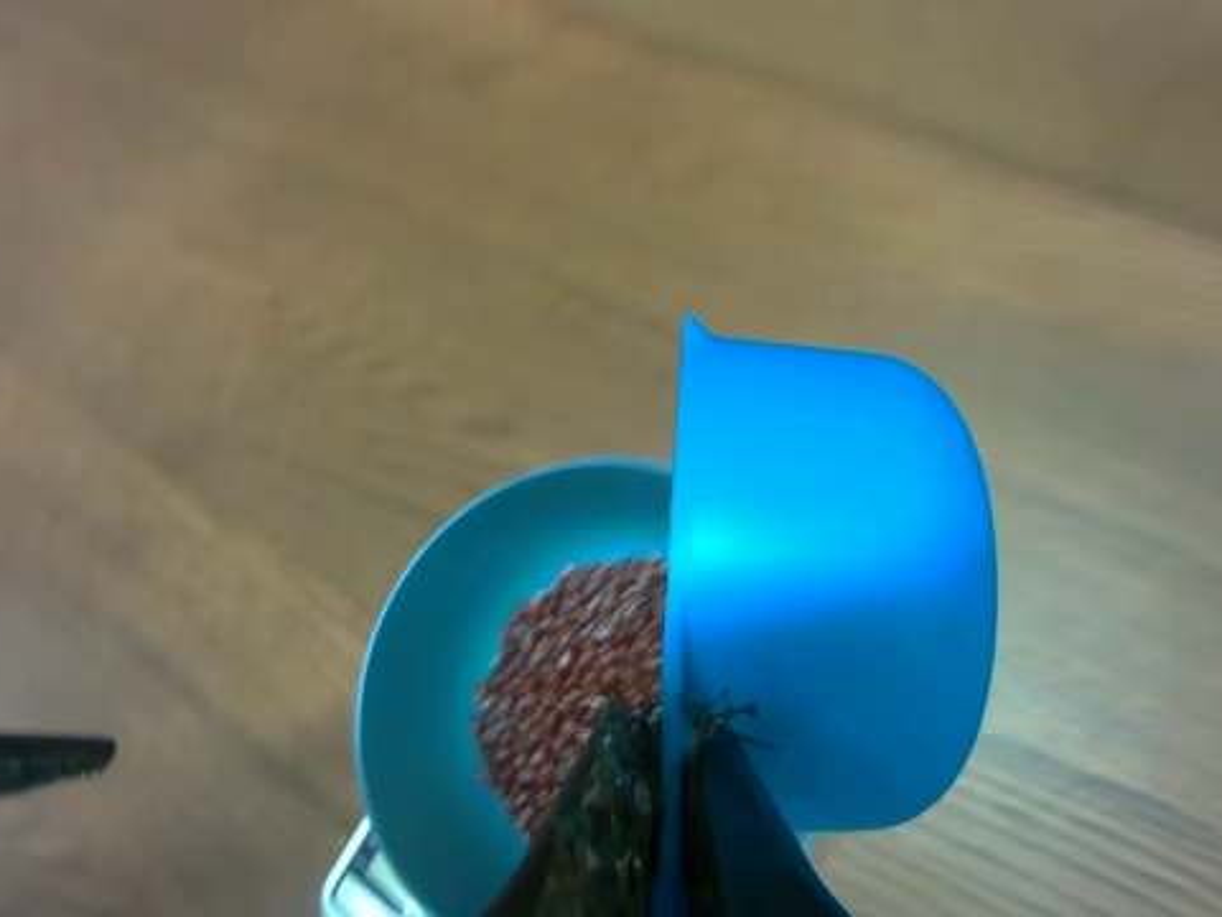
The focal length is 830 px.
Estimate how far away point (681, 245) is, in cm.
45.5
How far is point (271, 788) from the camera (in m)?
0.391
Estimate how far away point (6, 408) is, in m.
0.499
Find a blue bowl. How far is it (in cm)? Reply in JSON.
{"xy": [576, 513], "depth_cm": 32.9}
